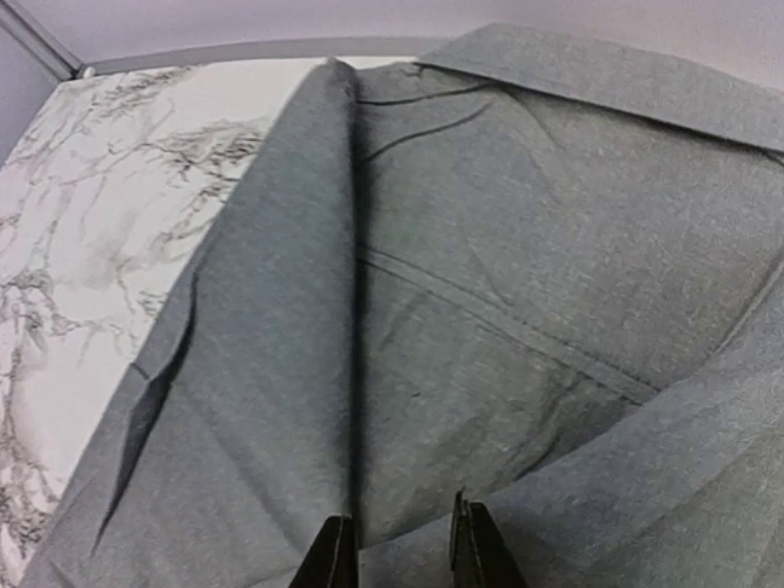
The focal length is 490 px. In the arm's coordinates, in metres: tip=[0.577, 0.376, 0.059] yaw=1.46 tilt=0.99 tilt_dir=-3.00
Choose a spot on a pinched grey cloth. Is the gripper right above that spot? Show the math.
Pinched grey cloth: at (532, 269)
Where the gripper would land: (432, 535)
Error right in the picture ≈ 0.034 m
Error up in the picture ≈ 0.074 m
Picture right, in the arm's axes = (cos(yaw), sin(yaw)) = (cos(1.46), sin(1.46)) = (0.111, 0.994)
Picture up, in the arm's axes = (-sin(yaw), cos(yaw)) = (-0.994, 0.111)
Move = error right × picture right + error up × picture up = 0.034 × (0.111, 0.994) + 0.074 × (-0.994, 0.111) = (-0.070, 0.042) m
Target = tip + move = (0.577, 0.376) + (-0.070, 0.042) = (0.507, 0.418) m
Length of the move = √((-0.070)² + 0.042²) = 0.082 m
Lined up (within 0.02 m)? 0.082 ≥ 0.02, so no
